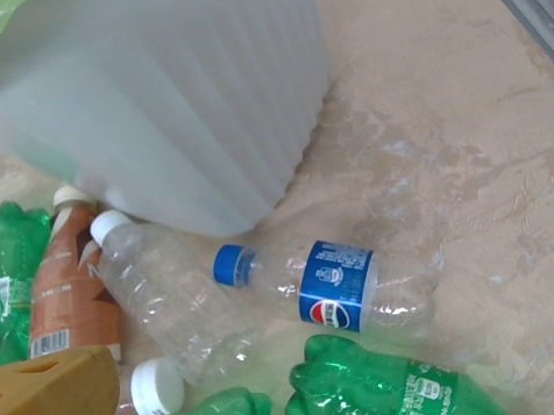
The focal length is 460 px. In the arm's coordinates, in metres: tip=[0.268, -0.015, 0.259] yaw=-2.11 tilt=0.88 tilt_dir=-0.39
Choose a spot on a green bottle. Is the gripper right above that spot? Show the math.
Green bottle: at (413, 405)
Going straight down, the gripper lands at: (402, 386)
Gap right in the image: about 0.006 m
Gap up in the image: about -0.010 m
Image right, in the arm's axes = (cos(yaw), sin(yaw)) = (cos(-2.11), sin(-2.11)) = (-0.513, -0.858)
Image up, in the arm's axes = (-sin(yaw), cos(yaw)) = (0.858, -0.513)
Move = gap right * image right + gap up * image up = 0.006 * (-0.513, -0.858) + (-0.010) * (0.858, -0.513) = (-0.012, 0.000) m
Target = tip + move = (0.268, -0.015) + (-0.012, 0.000) = (0.256, -0.015) m
Length of the move = sqrt((-0.012)^2 + 0.000^2) = 0.012 m
Lined up (within 0.02 m)? 0.012 < 0.02, so yes
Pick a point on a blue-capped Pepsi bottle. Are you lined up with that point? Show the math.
Blue-capped Pepsi bottle: at (320, 283)
Going straight down, the gripper lands at: (402, 386)
Gap right in the image: about -0.051 m
Gap up in the image: about 0.063 m
Image right, in the arm's axes = (cos(yaw), sin(yaw)) = (cos(-2.11), sin(-2.11)) = (-0.513, -0.858)
Image up, in the arm's axes = (-sin(yaw), cos(yaw)) = (0.858, -0.513)
Move = gap right * image right + gap up * image up = -0.051 * (-0.513, -0.858) + 0.063 * (0.858, -0.513) = (0.080, 0.011) m
Target = tip + move = (0.268, -0.015) + (0.080, 0.011) = (0.348, -0.004) m
Length of the move = sqrt(0.080^2 + 0.011^2) = 0.081 m
Lined up (within 0.02 m)? 0.081 >= 0.02, so no
